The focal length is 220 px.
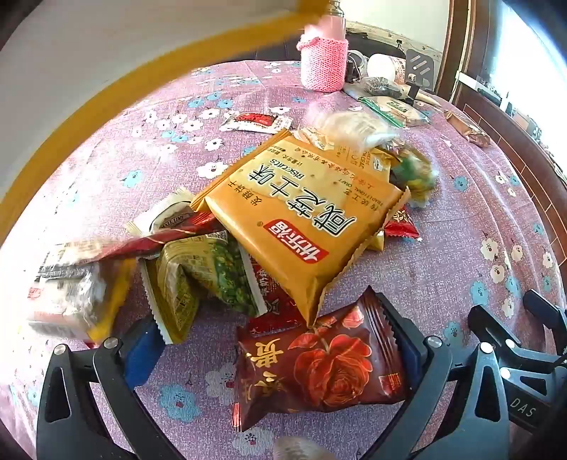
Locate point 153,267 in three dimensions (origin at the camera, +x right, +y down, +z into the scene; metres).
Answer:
(-0.053, 0.016, 0.086)

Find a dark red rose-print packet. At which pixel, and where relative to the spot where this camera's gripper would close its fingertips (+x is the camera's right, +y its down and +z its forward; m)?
(319, 368), offset (0.016, 0.012, -0.068)

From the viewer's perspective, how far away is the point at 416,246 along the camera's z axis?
0.129 m

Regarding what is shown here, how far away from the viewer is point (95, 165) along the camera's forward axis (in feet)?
0.636

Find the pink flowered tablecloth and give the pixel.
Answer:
(460, 247)

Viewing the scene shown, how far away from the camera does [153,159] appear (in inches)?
7.42

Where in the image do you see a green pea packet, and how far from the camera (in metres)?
[212,279], 0.081 metres

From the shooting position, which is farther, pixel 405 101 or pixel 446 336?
pixel 405 101

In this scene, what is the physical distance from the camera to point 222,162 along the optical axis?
0.591 ft

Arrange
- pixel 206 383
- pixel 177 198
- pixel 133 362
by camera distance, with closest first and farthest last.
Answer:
pixel 133 362
pixel 206 383
pixel 177 198

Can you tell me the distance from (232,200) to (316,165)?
0.045m

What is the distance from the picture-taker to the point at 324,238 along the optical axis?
0.267 ft

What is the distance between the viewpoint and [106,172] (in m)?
0.184

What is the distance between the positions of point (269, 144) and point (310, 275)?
86mm

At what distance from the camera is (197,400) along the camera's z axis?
0.256 ft

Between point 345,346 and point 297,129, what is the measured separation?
20.5cm

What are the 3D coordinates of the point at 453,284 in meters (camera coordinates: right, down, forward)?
(0.126, 0.037, 0.110)

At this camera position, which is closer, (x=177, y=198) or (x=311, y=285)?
(x=311, y=285)

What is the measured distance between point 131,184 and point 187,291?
0.488 ft

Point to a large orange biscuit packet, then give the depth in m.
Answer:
[301, 219], 0.089 m

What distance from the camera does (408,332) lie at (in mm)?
70
